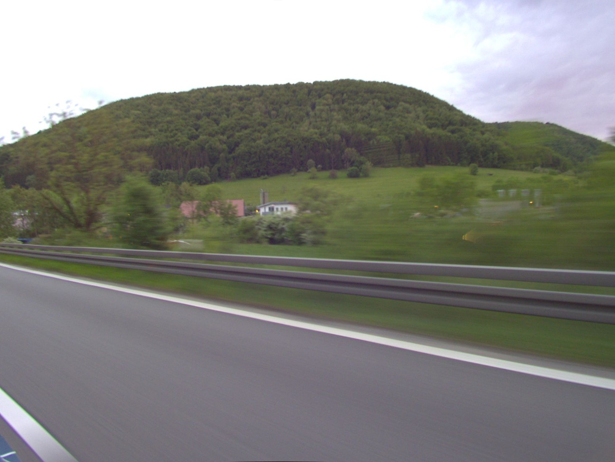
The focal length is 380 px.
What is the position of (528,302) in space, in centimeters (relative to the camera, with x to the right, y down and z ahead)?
(274, 87, 499)

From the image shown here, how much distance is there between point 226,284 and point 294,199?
219 ft

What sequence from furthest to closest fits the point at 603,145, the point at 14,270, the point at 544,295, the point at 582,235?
1. the point at 603,145
2. the point at 14,270
3. the point at 582,235
4. the point at 544,295

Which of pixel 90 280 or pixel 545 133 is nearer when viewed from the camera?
pixel 90 280

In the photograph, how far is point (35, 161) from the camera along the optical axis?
88.5ft

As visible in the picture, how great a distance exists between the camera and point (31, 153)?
29505 mm

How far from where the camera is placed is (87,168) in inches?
1125

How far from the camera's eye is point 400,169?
1166 cm

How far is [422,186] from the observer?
63.0 m

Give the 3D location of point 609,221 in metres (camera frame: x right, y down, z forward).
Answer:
(5.72, -0.18, 7.73)

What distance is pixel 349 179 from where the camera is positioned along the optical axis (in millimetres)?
12023

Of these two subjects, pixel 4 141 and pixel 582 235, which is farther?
pixel 4 141

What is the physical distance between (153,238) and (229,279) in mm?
17268

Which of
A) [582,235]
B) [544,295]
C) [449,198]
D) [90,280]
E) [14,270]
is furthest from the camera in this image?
[449,198]

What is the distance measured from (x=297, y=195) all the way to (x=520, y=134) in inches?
2481

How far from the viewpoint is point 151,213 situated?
24.0 metres

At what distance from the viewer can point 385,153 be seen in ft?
36.4

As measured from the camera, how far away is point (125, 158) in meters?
34.9

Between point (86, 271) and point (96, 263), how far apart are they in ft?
2.90

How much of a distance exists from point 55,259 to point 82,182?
2197cm

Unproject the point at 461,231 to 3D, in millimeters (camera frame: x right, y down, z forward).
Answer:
(3561, 22, 9166)

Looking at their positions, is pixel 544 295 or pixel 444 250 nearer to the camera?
pixel 544 295

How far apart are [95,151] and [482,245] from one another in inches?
1364
